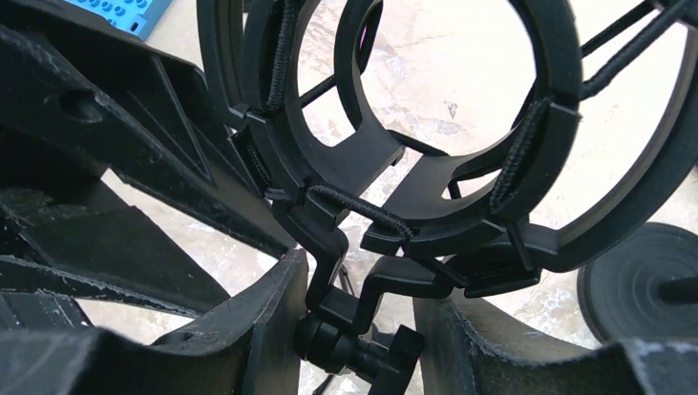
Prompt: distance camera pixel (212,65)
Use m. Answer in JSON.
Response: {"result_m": 0.090}

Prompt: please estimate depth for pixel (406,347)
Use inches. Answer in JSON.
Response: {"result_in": 4.5}

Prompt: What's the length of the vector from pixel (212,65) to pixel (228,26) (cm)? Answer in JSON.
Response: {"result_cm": 0.9}

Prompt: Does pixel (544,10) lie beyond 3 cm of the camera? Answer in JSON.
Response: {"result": true}

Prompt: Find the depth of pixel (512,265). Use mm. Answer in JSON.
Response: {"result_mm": 91}

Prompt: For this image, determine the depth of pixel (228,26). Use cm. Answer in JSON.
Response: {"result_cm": 8.6}

